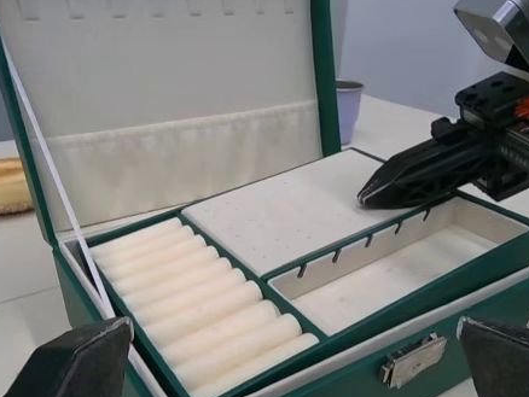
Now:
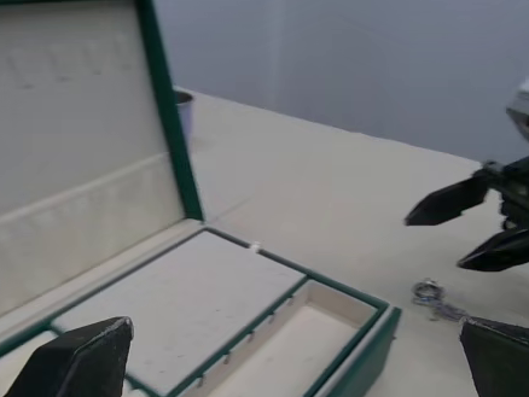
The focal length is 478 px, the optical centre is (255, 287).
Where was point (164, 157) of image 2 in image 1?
[312, 105]
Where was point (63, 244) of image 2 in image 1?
[202, 165]
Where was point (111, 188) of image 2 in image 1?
[255, 123]
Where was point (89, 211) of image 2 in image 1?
[232, 140]
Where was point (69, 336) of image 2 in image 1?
on the gripper
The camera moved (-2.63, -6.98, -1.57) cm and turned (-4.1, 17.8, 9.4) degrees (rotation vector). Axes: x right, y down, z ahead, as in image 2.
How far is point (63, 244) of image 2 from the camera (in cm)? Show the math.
Same point in image 1: (202, 165)
Lens distortion: small
Without the rotation = (202, 165) rotated by (4.1, -17.8, -9.4) degrees = (13, 139)
Parallax in y = 139 - 244 = -105 px
Pixels from centre = 139 - 287 = -148 px
Depth = (focal length * move down - pixels from centre * move ahead) / parallax = (478 * (-6.98) - (-148) * (-1.57)) / (-105) = (-3336.44 - 232.36) / (-105) = -3568.8 / (-105) = 34.0 cm
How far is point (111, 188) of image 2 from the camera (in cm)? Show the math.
Same point in image 1: (255, 123)
Lens distortion: small
Without the rotation = (255, 123) rotated by (4.1, -17.8, -9.4) degrees = (67, 88)
Parallax in y = 88 - 188 = -100 px
Pixels from centre = 88 - 287 = -199 px
Depth = (focal length * move down - pixels from centre * move ahead) / parallax = (478 * (-6.98) - (-199) * (-1.57)) / (-100) = (-3336.44 - 312.43) / (-100) = -3648.87 / (-100) = 36.5 cm
